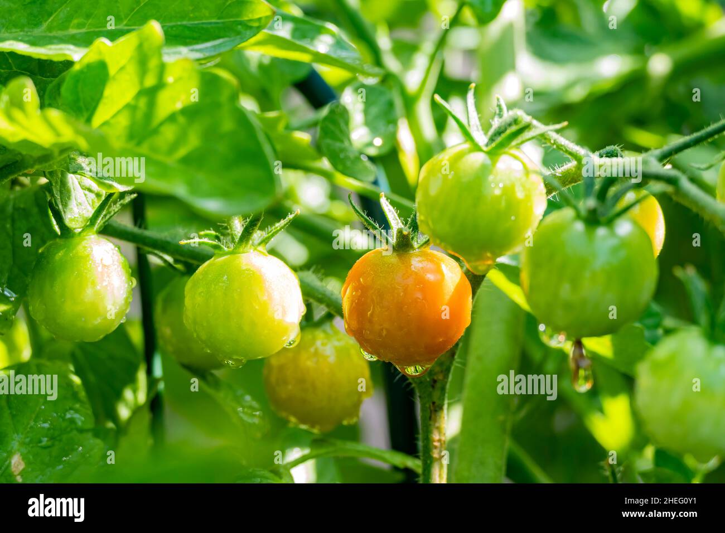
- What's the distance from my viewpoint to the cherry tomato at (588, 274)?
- 218mm
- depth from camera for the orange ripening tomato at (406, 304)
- 257mm
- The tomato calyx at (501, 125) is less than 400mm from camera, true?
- yep
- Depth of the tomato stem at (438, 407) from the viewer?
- 288mm
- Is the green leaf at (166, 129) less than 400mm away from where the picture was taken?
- yep
